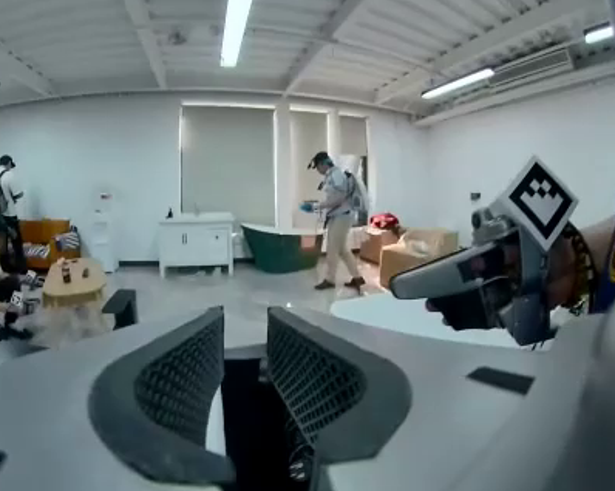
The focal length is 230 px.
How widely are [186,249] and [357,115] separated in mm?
3853

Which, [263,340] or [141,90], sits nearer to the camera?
[263,340]

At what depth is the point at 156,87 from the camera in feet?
7.68

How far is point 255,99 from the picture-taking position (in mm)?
3218

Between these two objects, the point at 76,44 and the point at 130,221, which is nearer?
the point at 76,44

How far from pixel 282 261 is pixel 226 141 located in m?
2.04

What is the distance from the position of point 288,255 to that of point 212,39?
2933mm

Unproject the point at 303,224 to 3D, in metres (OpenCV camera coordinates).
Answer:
(-0.060, -0.356, 4.095)

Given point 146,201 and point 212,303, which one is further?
point 146,201

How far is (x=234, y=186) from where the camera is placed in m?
3.43

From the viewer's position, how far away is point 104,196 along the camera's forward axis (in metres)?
2.36

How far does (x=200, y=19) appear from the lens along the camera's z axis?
4.723ft

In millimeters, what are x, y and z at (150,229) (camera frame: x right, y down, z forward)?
(-2283, -167, 2937)

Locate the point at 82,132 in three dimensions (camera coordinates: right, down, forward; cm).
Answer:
(-323.4, -157.2, 211.4)

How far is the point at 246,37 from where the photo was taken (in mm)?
1904

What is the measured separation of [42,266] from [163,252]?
1726 mm

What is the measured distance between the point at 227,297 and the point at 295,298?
74.7 cm

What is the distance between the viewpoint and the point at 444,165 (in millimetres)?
4556

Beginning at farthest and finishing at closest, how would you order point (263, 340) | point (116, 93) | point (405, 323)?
point (116, 93), point (263, 340), point (405, 323)

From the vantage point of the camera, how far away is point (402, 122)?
451.5 centimetres

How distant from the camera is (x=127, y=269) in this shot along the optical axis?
2801 mm

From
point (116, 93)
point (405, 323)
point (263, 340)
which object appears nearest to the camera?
point (405, 323)

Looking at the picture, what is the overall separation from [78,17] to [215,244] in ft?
10.29
